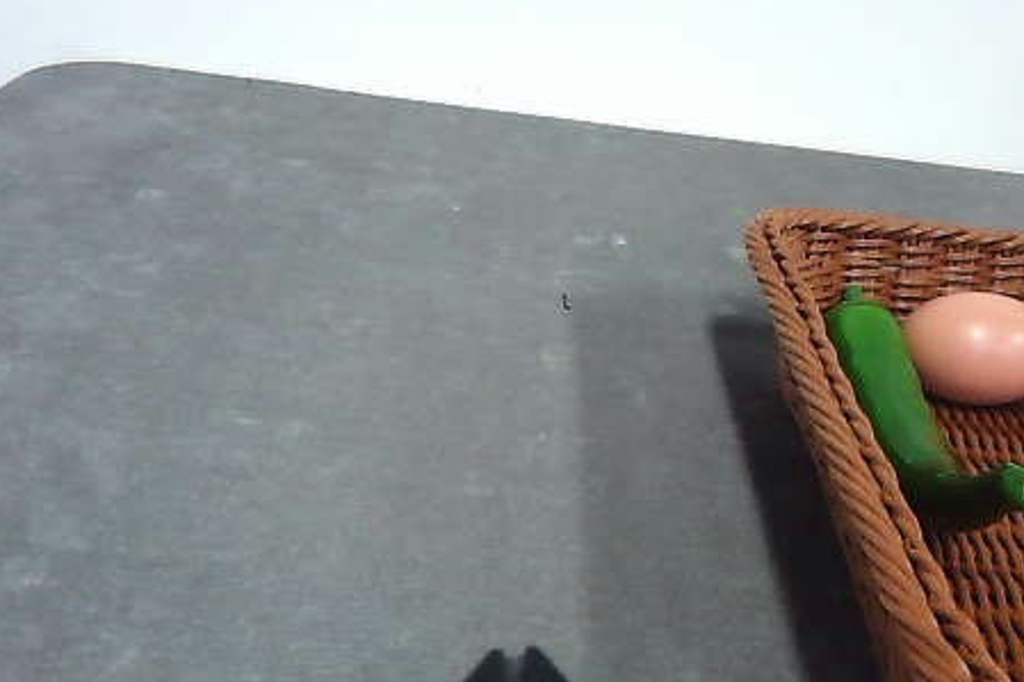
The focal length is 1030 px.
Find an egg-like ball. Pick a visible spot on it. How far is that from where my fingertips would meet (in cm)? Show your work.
Where the fingertips would meet: at (524, 676), depth ≈ 12.3 cm
Egg-like ball: at (981, 343), depth ≈ 38.9 cm
Ahead = object depth - fingertip depth = 38.9 - 12.3 = 26.6 cm
Right of the fingertips ≈ 17.3 cm
Down from the fingertips ≈ -6.1 cm
Total distance = √(ahead² + right² + down²) = √(26.6² + 17.3² + (-6.1)²) = 32.3 cm
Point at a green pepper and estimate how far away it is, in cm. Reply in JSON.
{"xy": [913, 416], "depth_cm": 34.7}
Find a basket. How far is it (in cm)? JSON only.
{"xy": [913, 635], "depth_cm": 22.3}
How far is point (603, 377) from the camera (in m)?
0.423
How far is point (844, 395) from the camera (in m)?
0.299
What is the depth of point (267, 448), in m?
0.355
